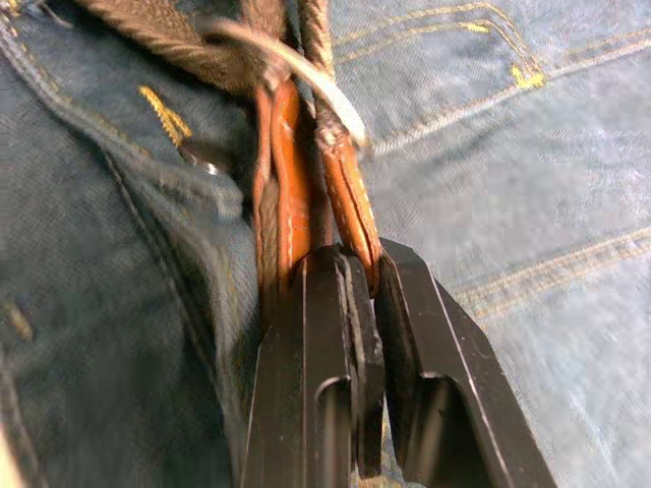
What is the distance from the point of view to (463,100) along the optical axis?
148 millimetres

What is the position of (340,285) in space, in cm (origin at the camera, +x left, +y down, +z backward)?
(-0.3, 0.8, -7.3)

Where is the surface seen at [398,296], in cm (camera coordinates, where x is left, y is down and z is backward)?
(-1.3, 1.0, -7.1)

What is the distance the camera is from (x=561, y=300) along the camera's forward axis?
14.5 cm

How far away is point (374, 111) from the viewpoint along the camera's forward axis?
13.4 centimetres

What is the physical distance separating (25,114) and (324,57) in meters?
0.08

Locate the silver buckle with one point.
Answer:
(295, 66)

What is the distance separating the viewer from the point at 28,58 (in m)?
0.11

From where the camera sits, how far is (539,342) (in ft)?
0.45

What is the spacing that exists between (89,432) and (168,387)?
0.02 metres

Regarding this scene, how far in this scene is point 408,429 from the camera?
63 mm

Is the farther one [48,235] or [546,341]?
[546,341]

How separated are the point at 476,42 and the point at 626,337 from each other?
128 mm

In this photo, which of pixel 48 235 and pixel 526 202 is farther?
pixel 526 202

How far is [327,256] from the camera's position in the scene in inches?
3.20

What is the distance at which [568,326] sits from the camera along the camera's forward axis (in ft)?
0.47

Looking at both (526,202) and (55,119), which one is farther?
(526,202)
